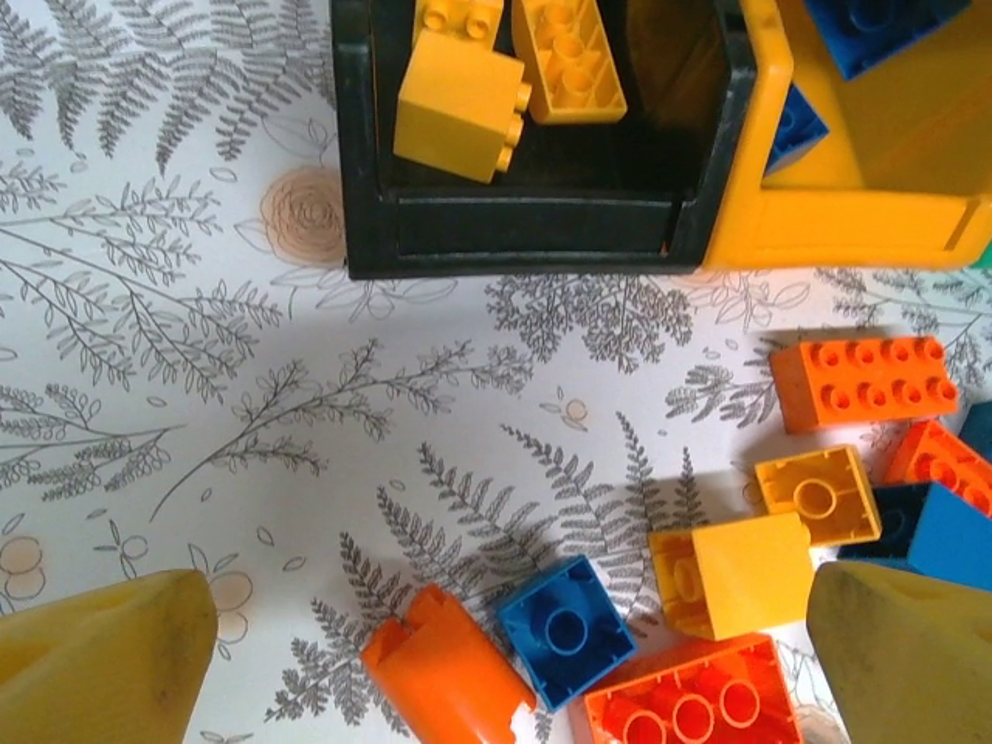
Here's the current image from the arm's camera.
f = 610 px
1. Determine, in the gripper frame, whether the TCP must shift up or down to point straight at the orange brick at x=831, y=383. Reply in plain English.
In gripper coordinates, the vertical direction toward the orange brick at x=831, y=383 is down.
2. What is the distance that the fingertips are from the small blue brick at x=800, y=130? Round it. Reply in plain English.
roughly 22 cm
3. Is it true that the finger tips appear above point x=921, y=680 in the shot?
Yes.
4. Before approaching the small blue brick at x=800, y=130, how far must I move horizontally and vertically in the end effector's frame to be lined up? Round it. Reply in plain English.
The gripper should go 11 cm to the right and 5 cm up.
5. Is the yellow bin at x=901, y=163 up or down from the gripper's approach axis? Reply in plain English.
For pointing at the yellow bin at x=901, y=163, the required vertical shift in gripper coordinates is up.
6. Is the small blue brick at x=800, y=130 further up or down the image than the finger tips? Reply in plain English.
The small blue brick at x=800, y=130 is further up in the image.
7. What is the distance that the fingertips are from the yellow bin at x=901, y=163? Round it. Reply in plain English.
roughly 26 cm
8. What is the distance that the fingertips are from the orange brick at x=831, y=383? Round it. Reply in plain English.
roughly 18 cm
